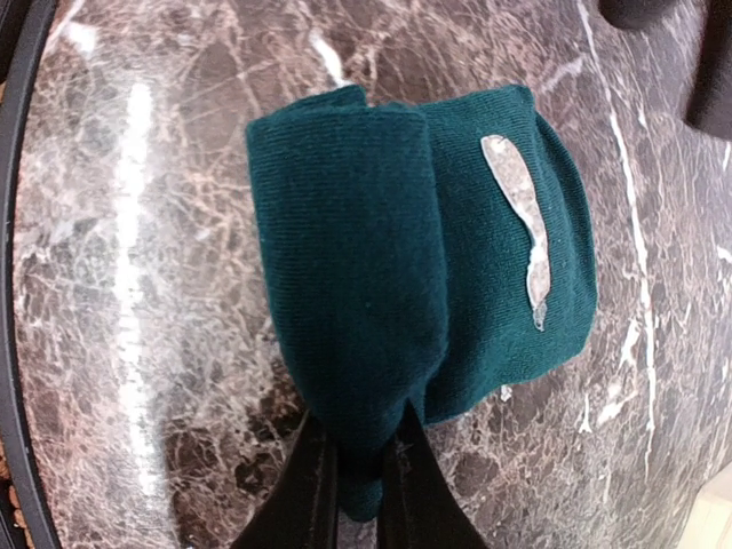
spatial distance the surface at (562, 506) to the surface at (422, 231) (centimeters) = 13
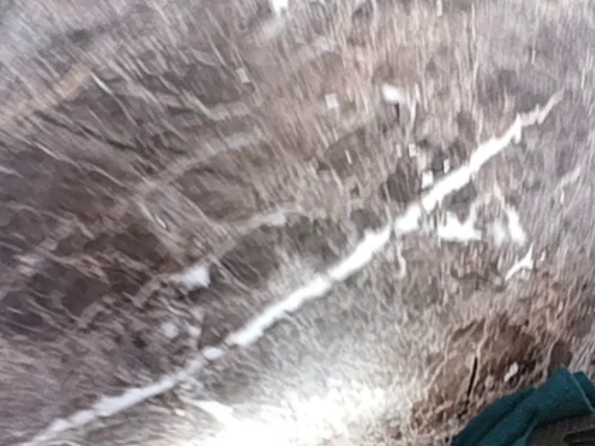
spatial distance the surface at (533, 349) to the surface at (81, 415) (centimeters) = 18
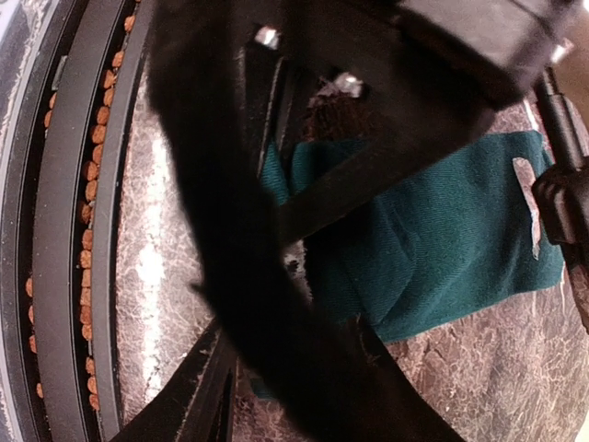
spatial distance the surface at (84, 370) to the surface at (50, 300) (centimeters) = 3
